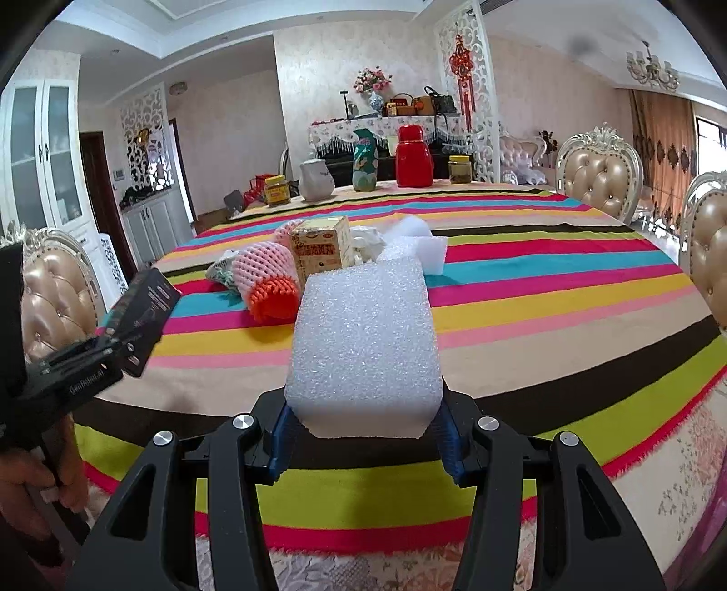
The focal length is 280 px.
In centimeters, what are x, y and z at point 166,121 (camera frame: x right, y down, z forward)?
(-249.8, -225.0, 229.9)

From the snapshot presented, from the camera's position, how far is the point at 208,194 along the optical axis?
354.4 centimetres

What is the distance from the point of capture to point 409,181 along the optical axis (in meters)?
0.947

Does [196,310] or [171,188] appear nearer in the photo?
[196,310]

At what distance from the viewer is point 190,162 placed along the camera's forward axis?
10.710ft

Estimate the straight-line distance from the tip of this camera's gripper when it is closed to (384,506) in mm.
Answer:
82

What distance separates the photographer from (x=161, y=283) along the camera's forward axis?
18.9 centimetres

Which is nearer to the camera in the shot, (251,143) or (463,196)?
(463,196)

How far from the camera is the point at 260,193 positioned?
2899 mm

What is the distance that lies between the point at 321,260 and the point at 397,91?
3.064 meters

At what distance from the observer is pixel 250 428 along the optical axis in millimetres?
70

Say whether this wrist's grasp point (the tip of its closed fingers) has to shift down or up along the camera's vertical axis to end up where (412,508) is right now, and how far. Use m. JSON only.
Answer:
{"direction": "down", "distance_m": 0.081}

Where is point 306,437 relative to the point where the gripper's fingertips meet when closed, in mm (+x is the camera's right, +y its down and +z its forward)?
(-43, 60, 49)

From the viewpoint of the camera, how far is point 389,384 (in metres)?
0.086

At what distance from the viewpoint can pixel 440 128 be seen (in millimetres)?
2390

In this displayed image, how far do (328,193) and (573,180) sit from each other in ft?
3.898

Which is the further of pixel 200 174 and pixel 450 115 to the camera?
pixel 200 174

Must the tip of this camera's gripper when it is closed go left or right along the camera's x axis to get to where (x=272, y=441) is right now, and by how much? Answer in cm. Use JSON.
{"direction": "left", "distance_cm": 2.7}

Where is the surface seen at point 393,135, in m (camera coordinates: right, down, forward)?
(0.265, -1.601, 2.377)

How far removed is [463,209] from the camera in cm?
65.0

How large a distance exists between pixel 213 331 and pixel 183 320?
0.078 metres

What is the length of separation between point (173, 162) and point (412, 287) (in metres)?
3.997

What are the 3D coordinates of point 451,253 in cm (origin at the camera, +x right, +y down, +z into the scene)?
(13.4, -7.4, 42.2)

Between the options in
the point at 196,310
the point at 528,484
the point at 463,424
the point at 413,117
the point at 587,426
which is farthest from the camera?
the point at 413,117

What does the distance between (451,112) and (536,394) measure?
3065 millimetres

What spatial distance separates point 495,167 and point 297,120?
2014 mm

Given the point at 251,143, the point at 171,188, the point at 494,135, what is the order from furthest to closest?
the point at 251,143, the point at 171,188, the point at 494,135
